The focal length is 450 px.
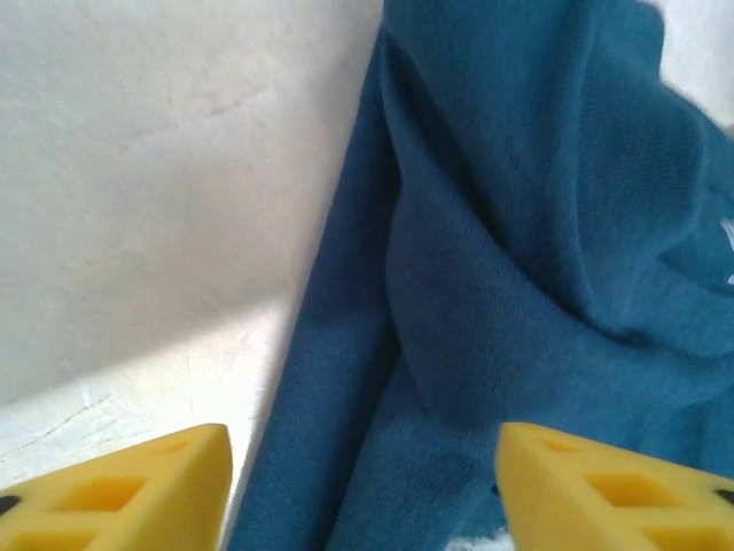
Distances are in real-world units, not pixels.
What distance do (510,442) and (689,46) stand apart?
17.4 centimetres

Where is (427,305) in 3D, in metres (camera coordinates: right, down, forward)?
(0.017, 0.007, 0.115)

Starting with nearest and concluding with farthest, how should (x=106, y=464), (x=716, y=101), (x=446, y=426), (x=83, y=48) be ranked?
(x=106, y=464) → (x=83, y=48) → (x=446, y=426) → (x=716, y=101)

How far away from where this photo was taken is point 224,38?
0.109 metres

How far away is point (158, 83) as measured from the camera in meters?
0.106

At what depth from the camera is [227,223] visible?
4.58 inches

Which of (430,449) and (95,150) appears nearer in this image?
(95,150)

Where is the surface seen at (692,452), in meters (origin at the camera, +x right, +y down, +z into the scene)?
(0.142, 0.075, 0.191)

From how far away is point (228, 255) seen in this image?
0.386 ft

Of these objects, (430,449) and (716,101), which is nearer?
(430,449)

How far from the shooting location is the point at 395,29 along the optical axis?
0.107 m

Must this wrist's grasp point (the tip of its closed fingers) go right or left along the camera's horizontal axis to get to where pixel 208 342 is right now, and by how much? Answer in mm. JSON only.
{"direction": "left", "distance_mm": 41}

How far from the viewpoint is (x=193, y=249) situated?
0.114 m

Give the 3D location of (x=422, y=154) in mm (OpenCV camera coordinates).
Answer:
(15, -30, 110)

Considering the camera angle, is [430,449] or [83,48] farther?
[430,449]

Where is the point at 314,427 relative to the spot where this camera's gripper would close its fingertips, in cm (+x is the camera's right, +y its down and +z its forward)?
(-1.4, 0.8, 3.5)

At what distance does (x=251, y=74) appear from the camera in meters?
0.113

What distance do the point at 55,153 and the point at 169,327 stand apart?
48mm

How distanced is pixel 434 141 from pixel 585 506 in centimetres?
8.3

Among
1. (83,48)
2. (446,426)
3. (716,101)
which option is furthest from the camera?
(716,101)

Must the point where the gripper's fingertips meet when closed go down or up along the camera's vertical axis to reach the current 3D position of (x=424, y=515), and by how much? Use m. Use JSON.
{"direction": "down", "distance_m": 0.032}

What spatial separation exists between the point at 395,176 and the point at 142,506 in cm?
9.7

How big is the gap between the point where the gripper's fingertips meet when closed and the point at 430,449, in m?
0.039

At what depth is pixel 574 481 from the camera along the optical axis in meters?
0.067

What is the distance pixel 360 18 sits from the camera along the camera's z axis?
0.121 metres

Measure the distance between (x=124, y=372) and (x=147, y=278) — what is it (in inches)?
0.97

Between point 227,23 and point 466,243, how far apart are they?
79mm
